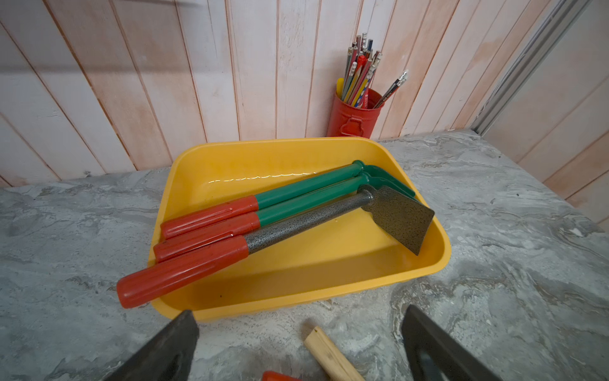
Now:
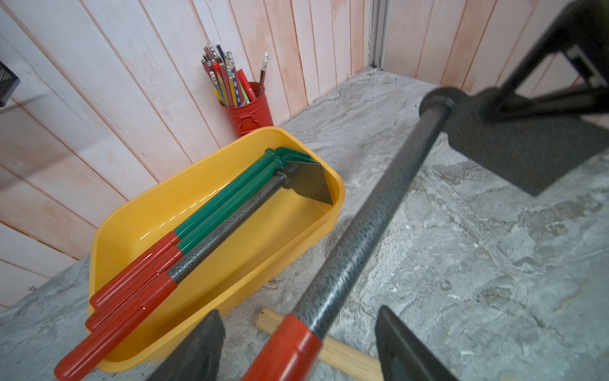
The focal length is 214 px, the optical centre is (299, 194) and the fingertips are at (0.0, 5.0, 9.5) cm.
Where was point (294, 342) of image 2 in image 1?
out of view
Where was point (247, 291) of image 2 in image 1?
[302, 299]
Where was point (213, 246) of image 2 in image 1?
[291, 233]
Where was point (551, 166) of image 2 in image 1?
out of view
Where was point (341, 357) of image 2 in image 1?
out of view
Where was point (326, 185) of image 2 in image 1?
[423, 234]
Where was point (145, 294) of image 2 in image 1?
[219, 249]
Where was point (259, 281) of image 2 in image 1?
[318, 295]
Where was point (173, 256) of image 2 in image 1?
[251, 222]
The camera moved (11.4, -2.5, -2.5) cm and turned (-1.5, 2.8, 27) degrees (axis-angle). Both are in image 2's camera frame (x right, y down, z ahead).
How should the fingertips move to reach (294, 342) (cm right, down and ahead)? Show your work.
Match in image 1: out of view, so can't triangulate
Estimated depth: about 10.4 cm
Right of the camera: about -0.2 cm
Down from the camera: about 6.7 cm
Offset = (right, down, depth) - fingertips = (-0.2, 6.7, 10.4) - (0.0, 5.0, 9.5) = (-0.2, 1.7, 0.9) cm
Would the fingertips close on that exact spot? no
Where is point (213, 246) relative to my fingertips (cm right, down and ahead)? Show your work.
Match in image 1: (291, 233)
Lens distortion: small
Corrected for the turn = (291, 233) rotated by (1.5, -2.8, -27) degrees = (298, 229)
Parallax in x = 298 - 213 = 85 px
Pixels from centre = 298 - 299 = -1 px
Depth = (focal length * move right - pixels from centre * move ahead) / parallax = (214 * 11.4 - (-1) * (-2.5)) / 85 = (2439.6 - 2.5) / 85 = 2437.1 / 85 = 28.7 cm
Right of the camera: about -11.5 cm
Down from the camera: about 6.5 cm
Offset = (right, down, depth) - fingertips = (-11.5, 6.5, 28.7) - (0.0, 5.0, 9.5) = (-11.5, 1.5, 19.2) cm
Would the fingertips close on that exact spot? no
